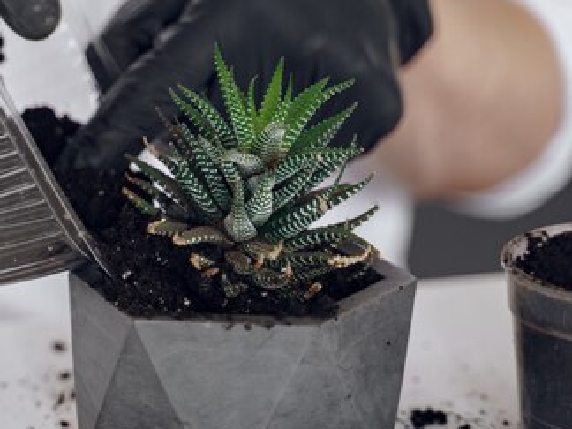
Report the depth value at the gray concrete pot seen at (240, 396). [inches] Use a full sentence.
The camera sees the gray concrete pot seen at (240, 396) at a depth of 20.8 inches.
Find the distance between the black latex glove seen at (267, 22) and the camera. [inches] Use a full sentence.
From the viewpoint of this photo, the black latex glove seen at (267, 22) is 24.6 inches away.
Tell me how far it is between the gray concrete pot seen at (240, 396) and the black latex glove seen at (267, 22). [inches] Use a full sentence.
Going straight from the gray concrete pot seen at (240, 396) to the black latex glove seen at (267, 22) covers 6.3 inches.
